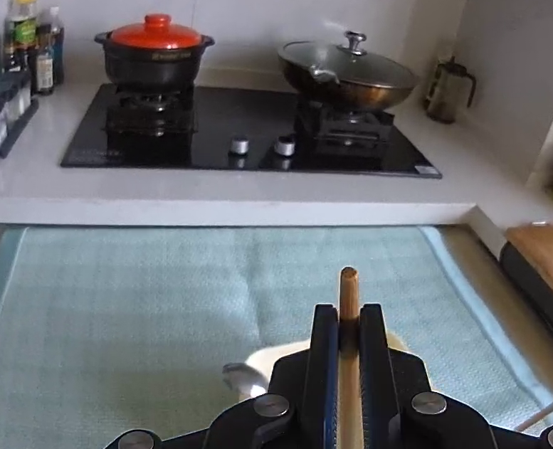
By my estimate, pixel (43, 389) is 18 inches from the camera.
The estimated depth of pixel (418, 5) from the camera is 45 inches.
Looking through the camera, pixel (120, 127) is about 33 inches away.
The segment joining pixel (464, 170) and pixel (261, 43) has a length of 25 inches.
Relative to the camera, pixel (43, 48) sits at a depth of 36 inches.
As the crow flies, pixel (418, 5) to pixel (43, 389) is 51 inches.
Of the pair pixel (261, 43) and pixel (537, 255), the one farther out is pixel (261, 43).
